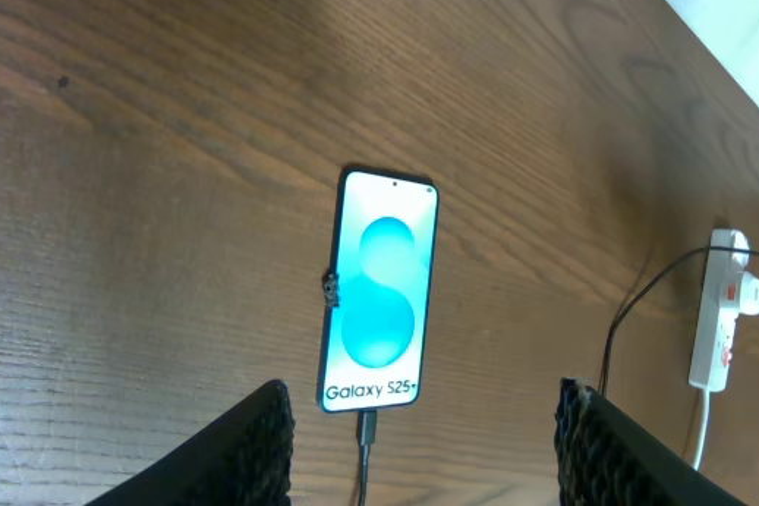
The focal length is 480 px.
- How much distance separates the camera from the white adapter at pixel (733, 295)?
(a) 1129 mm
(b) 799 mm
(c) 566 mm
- c
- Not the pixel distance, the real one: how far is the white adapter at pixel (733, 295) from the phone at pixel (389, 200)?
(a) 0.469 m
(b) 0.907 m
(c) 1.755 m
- a
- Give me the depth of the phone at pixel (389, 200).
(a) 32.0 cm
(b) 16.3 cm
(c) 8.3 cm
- a
